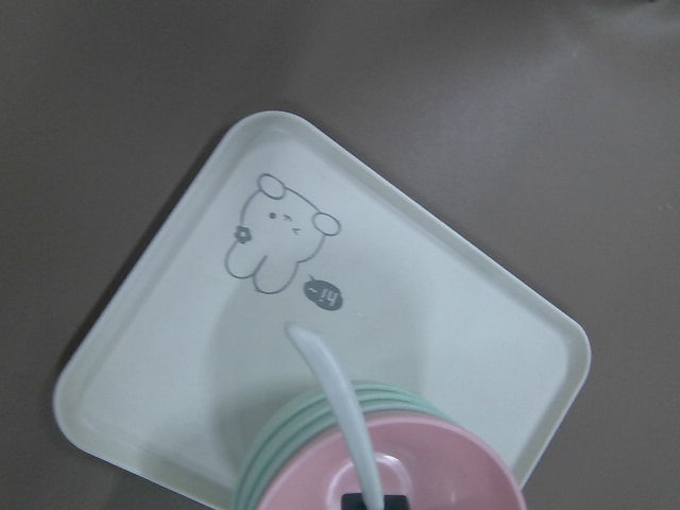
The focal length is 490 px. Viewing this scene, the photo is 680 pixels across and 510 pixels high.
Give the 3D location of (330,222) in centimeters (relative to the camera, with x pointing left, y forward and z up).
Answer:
(0.6, 31.1, 2.2)

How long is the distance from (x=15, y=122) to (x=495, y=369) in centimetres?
33.3

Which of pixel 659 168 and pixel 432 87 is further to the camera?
pixel 659 168

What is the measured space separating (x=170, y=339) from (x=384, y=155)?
0.17m

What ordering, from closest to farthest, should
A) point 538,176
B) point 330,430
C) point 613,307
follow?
point 330,430, point 538,176, point 613,307

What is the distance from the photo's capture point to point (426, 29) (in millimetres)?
321

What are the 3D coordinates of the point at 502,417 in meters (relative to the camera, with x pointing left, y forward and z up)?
(-0.117, 0.359, -0.116)

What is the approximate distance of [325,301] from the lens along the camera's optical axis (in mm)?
313

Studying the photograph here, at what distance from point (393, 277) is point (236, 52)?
6.61 inches

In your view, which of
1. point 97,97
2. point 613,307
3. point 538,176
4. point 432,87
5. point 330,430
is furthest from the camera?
point 613,307

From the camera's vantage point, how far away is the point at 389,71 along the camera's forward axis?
31.6cm

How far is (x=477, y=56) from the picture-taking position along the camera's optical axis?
1.093ft

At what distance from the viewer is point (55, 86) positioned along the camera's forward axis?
0.858 ft

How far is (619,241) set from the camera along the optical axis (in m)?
0.38

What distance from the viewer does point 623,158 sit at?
375 millimetres

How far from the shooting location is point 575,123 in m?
0.36

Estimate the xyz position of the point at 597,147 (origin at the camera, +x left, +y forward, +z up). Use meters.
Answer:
(-0.191, 0.368, 0.083)

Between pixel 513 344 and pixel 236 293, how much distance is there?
0.661ft

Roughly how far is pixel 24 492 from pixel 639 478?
0.44 meters

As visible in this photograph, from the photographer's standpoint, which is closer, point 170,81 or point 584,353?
point 170,81

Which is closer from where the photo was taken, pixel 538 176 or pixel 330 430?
pixel 330 430

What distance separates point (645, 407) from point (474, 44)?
31.7 centimetres

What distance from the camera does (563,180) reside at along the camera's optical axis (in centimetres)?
36.1
